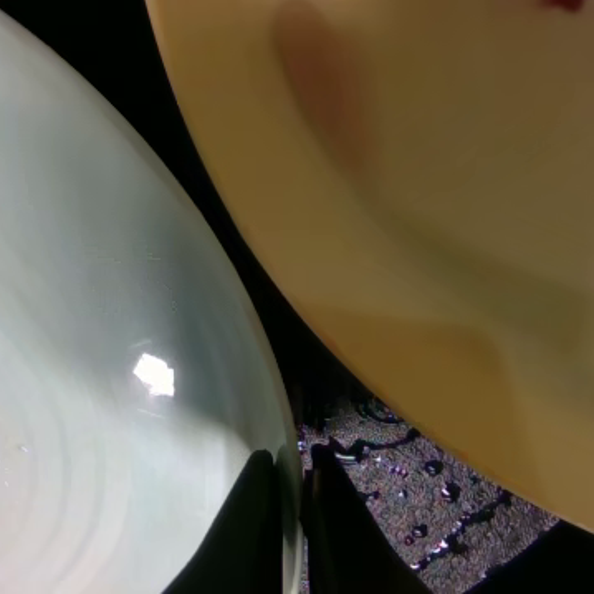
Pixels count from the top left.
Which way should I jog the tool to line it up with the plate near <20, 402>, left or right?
left
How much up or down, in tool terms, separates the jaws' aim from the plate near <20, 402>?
9 mm up
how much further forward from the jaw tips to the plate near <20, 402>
13 mm
